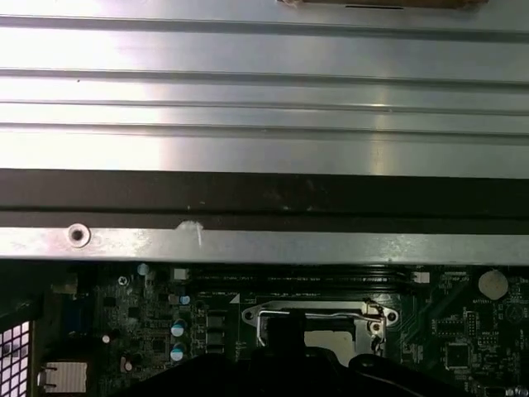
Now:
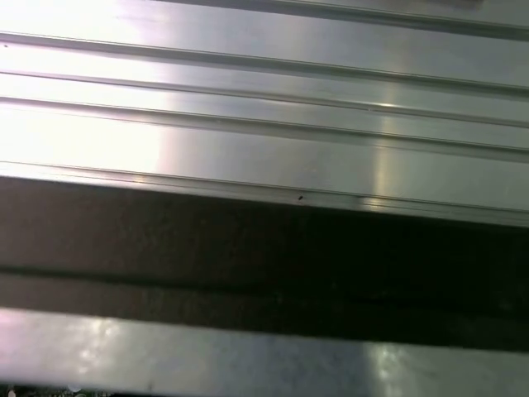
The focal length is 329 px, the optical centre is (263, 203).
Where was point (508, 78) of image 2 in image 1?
[504, 76]
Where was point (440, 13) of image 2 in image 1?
[443, 25]
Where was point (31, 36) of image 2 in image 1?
[105, 72]
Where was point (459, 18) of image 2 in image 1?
[460, 28]
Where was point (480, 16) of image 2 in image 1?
[477, 25]
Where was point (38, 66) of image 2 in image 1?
[111, 96]
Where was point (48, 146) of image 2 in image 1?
[123, 163]
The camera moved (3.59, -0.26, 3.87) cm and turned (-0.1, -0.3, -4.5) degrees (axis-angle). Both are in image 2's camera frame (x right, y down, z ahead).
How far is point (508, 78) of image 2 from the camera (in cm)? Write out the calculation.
Match in image 1: (504, 76)
Lens distortion: small
Without the rotation = (504, 76) rotated by (0.1, 0.3, 4.5) degrees = (516, 94)
Shift in y = 94 - 78 = 16 px
Pixels from centre = 94 - 203 = -109 px
Depth = (focal length * move down - pixels from centre * move ahead) / shift = (329 * (-0.26) - (-109) * 3.87) / 16 = (-85.54 - (-421.83)) / 16 = 336.29 / 16 = 21.0 cm
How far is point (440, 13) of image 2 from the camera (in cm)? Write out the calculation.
Match in image 1: (443, 25)
Lens distortion: small
Without the rotation = (443, 25) rotated by (0.1, 0.3, 4.5) degrees = (459, 39)
Shift in y = 39 - 13 = 26 px
Pixels from centre = 39 - 203 = -164 px
Depth = (focal length * move down - pixels from centre * move ahead) / shift = (329 * (-0.26) - (-164) * 3.87) / 26 = (-85.54 - (-634.68)) / 26 = 549.14 / 26 = 21.1 cm
